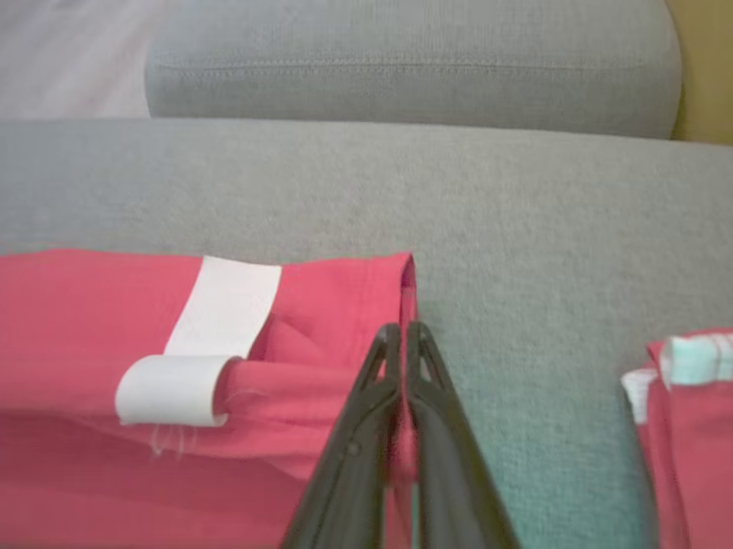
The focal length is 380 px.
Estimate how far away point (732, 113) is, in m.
0.327
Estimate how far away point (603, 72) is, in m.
0.323
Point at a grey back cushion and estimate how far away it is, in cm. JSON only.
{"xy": [406, 61], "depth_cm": 33.6}
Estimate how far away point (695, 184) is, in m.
0.208
